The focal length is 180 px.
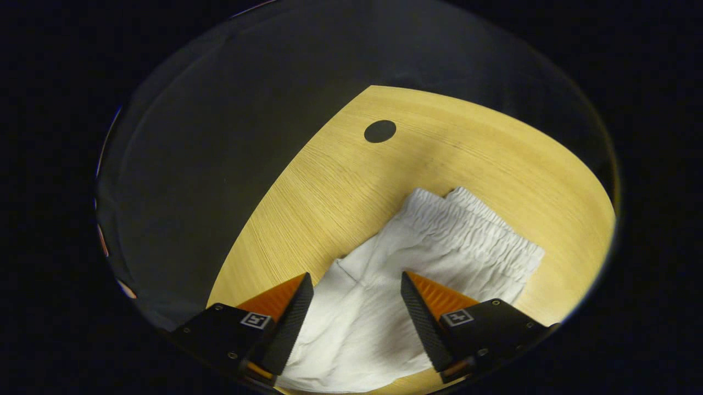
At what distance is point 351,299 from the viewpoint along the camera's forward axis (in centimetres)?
16.7

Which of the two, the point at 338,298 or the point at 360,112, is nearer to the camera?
the point at 338,298

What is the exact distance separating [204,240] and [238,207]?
12.1 cm

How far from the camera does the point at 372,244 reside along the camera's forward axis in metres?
0.183

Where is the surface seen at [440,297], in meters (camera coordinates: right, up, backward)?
(0.056, -0.070, -0.088)

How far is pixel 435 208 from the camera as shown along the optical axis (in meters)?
0.164

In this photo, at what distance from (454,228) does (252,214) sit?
1.235ft

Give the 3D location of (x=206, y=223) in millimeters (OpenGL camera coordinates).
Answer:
(-288, -47, -255)

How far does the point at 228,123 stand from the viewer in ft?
0.632

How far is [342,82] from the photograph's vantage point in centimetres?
29.8

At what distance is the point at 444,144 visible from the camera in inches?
7.89

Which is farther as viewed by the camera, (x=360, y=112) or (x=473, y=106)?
(x=360, y=112)

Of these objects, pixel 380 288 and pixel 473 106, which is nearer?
pixel 380 288

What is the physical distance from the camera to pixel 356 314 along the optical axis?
157 millimetres

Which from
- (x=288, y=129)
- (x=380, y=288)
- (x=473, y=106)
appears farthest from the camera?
(x=288, y=129)

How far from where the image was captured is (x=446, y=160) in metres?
0.191

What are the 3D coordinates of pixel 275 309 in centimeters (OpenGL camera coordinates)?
(-4.6, -7.3, -7.9)

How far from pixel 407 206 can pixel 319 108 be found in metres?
0.286

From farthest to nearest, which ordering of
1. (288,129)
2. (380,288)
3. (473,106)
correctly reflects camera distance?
1. (288,129)
2. (473,106)
3. (380,288)

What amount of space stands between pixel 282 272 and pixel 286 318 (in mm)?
186

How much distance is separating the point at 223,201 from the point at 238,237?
4.82 inches

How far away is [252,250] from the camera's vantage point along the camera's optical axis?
0.297 m

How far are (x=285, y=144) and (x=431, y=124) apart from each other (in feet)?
0.870
